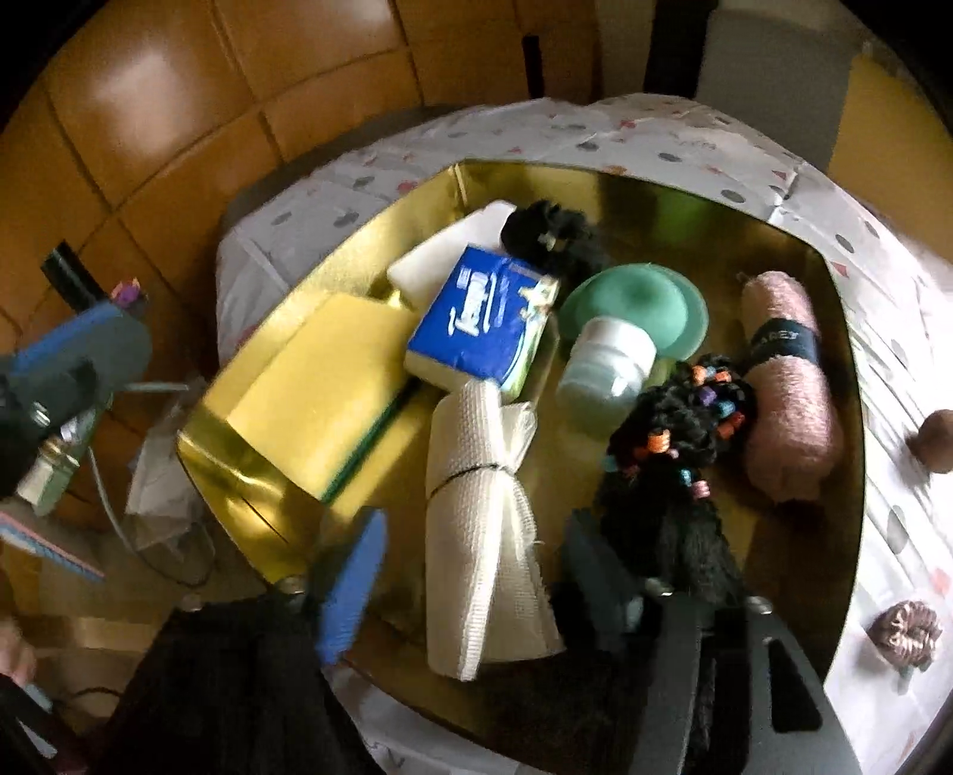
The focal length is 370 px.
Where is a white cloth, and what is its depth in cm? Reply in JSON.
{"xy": [488, 604], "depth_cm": 9.6}
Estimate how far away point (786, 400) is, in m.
0.106
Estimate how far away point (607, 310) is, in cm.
14.6
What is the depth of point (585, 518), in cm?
10.7
